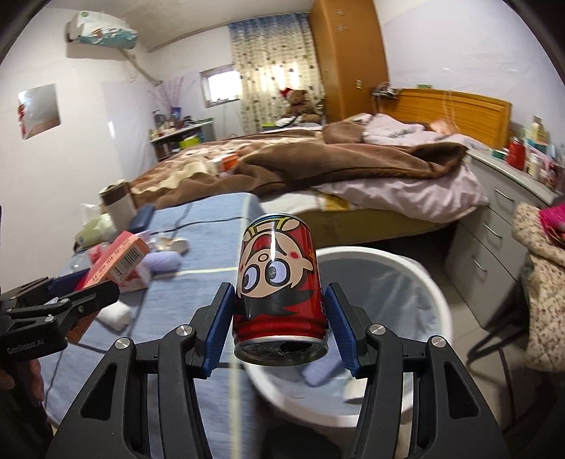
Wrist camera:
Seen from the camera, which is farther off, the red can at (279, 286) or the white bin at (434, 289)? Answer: the white bin
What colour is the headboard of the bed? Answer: Orange-brown.
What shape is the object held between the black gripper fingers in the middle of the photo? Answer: It is a cylinder, like a drinks can.
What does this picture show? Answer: A black gripper holds a can with a cartoon face above a round white tub, beside a cluttered table in a bedroom with an unmade bed.
